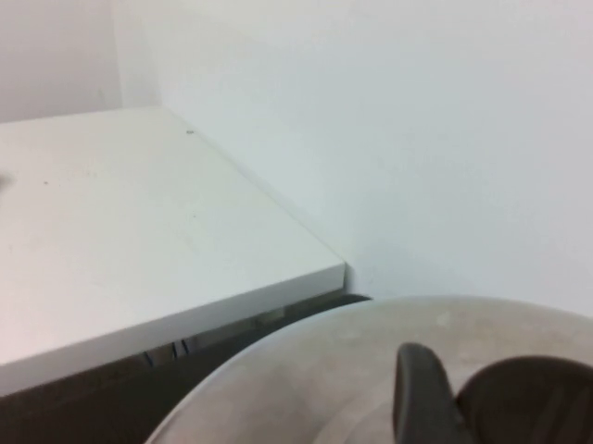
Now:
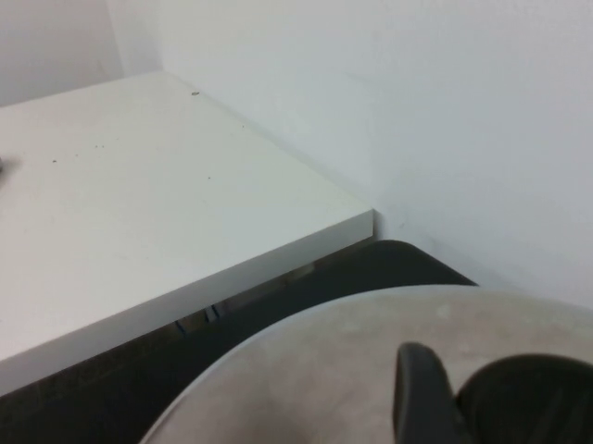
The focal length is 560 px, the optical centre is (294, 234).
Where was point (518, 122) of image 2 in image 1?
[482, 201]
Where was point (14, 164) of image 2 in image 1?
[6, 182]
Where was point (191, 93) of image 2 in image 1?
[186, 131]
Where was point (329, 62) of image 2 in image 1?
[319, 122]
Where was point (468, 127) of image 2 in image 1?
[438, 199]
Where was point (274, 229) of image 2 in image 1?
[252, 272]
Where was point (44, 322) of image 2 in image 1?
[21, 340]
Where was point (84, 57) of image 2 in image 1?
[85, 83]
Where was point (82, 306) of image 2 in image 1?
[59, 329]
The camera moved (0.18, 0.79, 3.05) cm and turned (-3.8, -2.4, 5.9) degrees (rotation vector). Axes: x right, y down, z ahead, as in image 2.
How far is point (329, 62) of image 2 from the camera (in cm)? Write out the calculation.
Same point in image 1: (319, 122)
Lens distortion: small
Without the rotation = (319, 122) rotated by (3.8, 2.4, -5.9) degrees = (329, 79)
Shift in y = 79 - 62 = 17 px
Pixels from centre = 79 - 234 = -155 px
Depth = (focal length * move down - pixels from centre * move ahead) / shift = (560 * 0.79 - (-155) * 3.05) / 17 = (442.4 - (-472.75)) / 17 = 915.15 / 17 = 53.8 cm
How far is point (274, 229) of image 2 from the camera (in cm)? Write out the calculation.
Same point in image 1: (252, 272)
Lens distortion: small
Without the rotation = (252, 272) rotated by (3.8, 2.4, -5.9) degrees = (278, 238)
Shift in y = 238 - 229 = 9 px, too small to triangulate
Estimated depth ≈ 55.0 cm
